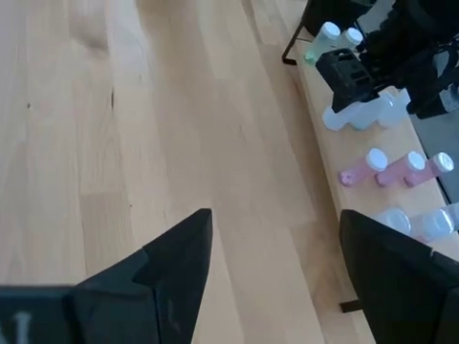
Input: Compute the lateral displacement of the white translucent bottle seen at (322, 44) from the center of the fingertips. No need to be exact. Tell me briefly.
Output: Approximately 0.10m to the right.
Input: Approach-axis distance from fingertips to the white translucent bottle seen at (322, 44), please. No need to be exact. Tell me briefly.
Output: Close to 0.40m.
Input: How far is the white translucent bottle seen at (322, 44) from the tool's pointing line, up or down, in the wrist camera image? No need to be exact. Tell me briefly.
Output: You need 0.07m up.
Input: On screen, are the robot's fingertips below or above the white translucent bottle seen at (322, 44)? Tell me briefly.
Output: The robot's fingertips appear below the white translucent bottle seen at (322, 44) in the photo.
